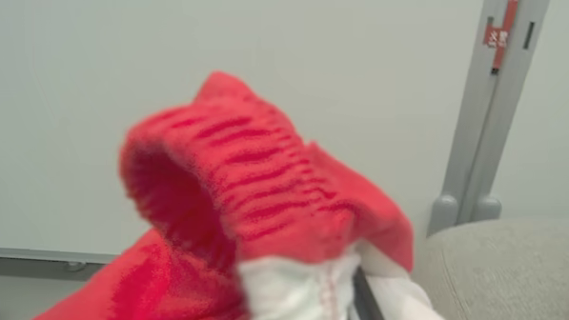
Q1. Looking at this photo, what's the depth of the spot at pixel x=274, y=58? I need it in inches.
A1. 26.5 in

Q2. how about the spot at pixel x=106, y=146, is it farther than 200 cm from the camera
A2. No

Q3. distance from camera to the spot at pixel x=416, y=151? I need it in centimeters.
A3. 71.2 cm

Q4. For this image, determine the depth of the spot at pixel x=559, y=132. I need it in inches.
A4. 27.0 in

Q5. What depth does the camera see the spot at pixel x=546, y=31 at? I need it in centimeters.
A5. 63.6 cm

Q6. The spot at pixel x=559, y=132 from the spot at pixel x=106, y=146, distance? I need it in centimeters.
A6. 68.4 cm

